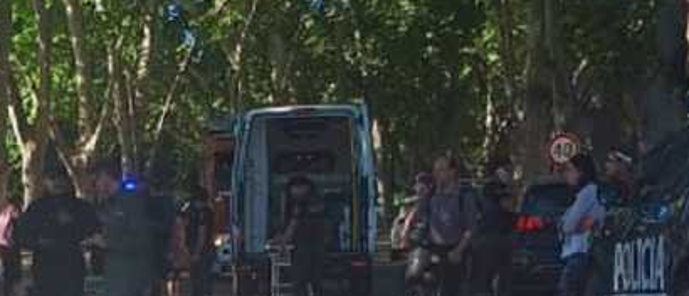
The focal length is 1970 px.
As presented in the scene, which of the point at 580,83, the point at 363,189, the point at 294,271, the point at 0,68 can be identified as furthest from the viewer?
the point at 580,83

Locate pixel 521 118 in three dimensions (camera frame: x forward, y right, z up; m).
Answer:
(43.14, 3.81, 0.63)

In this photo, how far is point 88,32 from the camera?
42.3m

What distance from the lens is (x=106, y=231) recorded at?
1440 cm

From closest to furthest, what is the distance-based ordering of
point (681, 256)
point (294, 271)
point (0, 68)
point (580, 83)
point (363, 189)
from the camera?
point (681, 256)
point (294, 271)
point (363, 189)
point (0, 68)
point (580, 83)

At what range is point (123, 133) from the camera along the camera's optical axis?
132 feet

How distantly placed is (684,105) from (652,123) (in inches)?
51.1

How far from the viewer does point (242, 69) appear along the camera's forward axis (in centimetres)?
4723

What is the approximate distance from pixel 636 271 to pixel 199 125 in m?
43.8

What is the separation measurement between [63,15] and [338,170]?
19.6m

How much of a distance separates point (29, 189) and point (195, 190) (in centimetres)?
953

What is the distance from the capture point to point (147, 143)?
49.8m

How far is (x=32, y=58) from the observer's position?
1892 inches

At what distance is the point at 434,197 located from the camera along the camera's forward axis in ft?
59.1

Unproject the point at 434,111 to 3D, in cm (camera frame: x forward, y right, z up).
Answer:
(5967, 268, 108)

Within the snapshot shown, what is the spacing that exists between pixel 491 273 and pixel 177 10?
80.1 feet

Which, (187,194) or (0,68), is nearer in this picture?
(187,194)

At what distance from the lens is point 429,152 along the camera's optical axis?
2524 inches

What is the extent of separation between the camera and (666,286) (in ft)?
43.8

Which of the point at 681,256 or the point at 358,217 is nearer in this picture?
the point at 681,256

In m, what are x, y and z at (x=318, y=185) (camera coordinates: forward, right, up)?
(26.34, -0.35, -0.50)

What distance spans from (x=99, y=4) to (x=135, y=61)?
8.79ft

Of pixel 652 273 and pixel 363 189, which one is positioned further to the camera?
pixel 363 189
